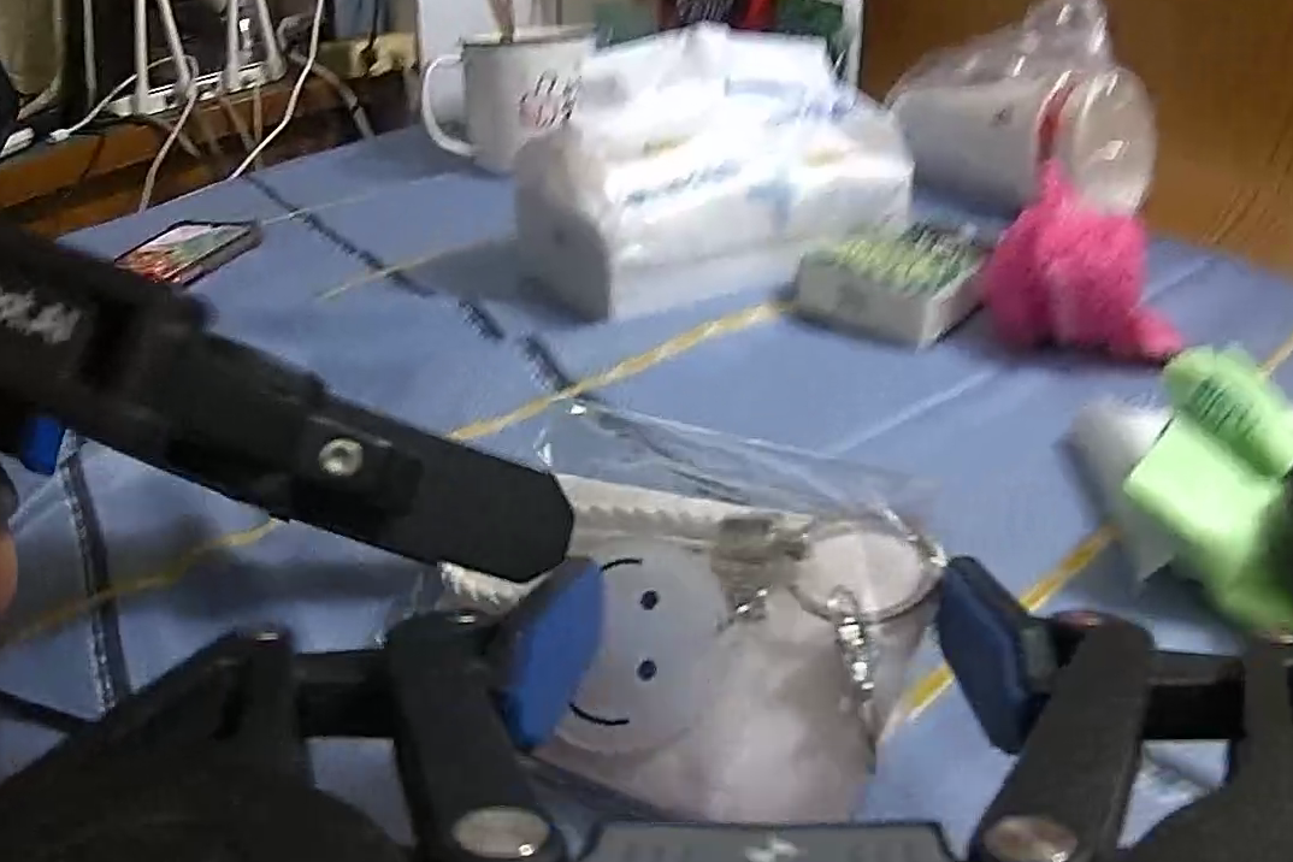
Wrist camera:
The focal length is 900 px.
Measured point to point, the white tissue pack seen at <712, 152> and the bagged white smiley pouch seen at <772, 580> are 241mm apart.
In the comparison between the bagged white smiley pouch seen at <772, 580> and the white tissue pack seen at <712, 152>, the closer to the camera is the bagged white smiley pouch.
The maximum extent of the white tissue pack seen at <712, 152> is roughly 166mm.
